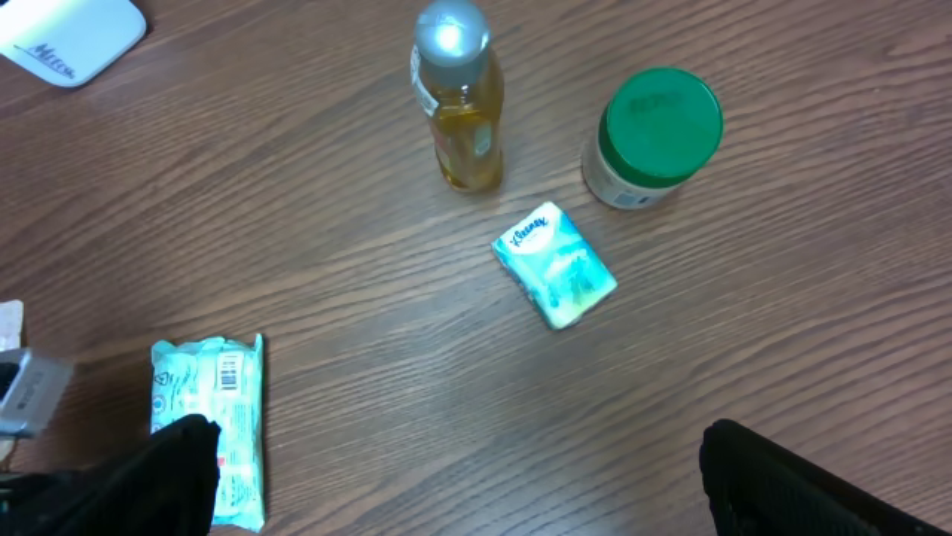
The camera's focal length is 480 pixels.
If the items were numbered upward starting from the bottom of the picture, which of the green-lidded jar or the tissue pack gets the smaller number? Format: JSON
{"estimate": "the tissue pack"}

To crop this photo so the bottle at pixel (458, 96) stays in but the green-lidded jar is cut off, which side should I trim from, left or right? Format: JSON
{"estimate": "right"}

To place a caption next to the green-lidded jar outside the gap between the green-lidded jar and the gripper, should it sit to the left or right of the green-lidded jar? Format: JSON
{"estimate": "right"}

